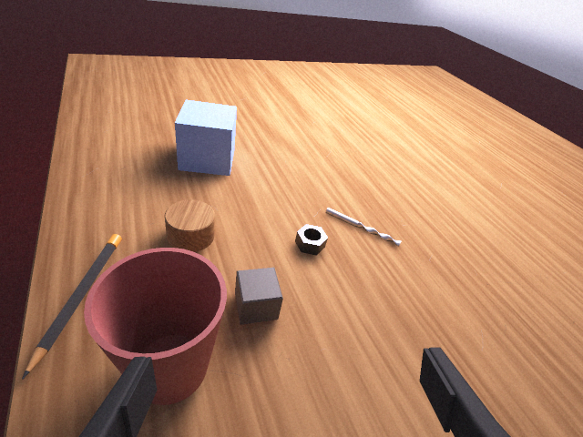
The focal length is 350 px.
Q1. Need depth of the block at pixel 206,137 from the camera. Use a full sentence.
A1. Measured from the camera, the block at pixel 206,137 is 365 mm away.

Q2. Would you say pixel 80,89 lies more than 1000 mm from where the camera is?
A2. No

Q3. Given 140 mm, is the pencil at pixel 72,304 nearer the camera than that?
A3. No

